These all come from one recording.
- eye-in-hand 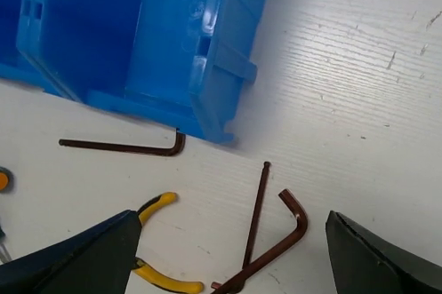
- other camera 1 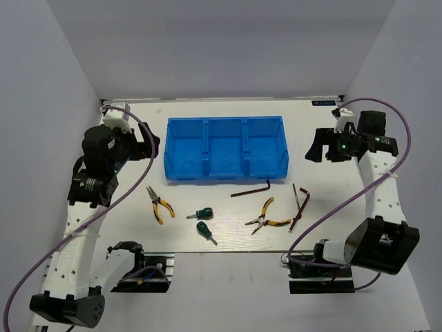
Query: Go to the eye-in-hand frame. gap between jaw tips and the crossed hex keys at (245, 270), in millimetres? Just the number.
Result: 213
